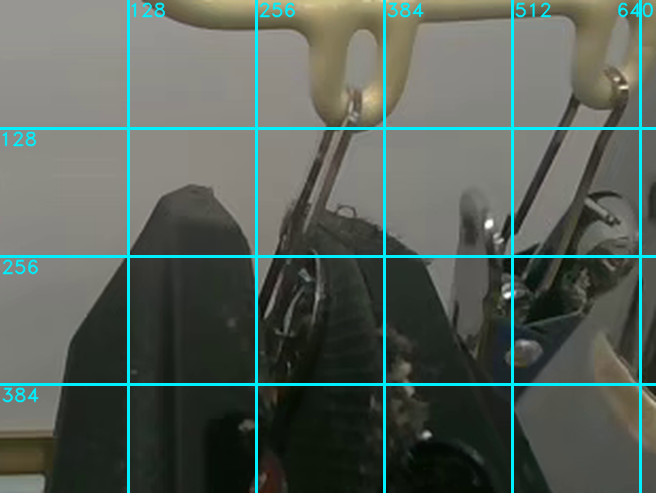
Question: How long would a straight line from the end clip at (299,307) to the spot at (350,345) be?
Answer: About 1.1 centimetres

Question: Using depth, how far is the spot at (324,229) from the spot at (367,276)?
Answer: About 1.1 centimetres

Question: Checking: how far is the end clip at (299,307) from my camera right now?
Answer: About 8.7 centimetres

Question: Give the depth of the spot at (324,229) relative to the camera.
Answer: About 9.1 centimetres

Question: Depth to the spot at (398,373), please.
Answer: About 7.3 centimetres

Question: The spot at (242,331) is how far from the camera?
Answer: About 7.1 centimetres

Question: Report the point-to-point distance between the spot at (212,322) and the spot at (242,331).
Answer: About 0.3 centimetres

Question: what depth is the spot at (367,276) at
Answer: About 8.2 centimetres

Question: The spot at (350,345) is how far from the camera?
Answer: About 7.8 centimetres

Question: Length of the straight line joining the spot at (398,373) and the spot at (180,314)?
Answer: About 1.9 centimetres

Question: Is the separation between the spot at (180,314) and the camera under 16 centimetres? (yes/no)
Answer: Yes

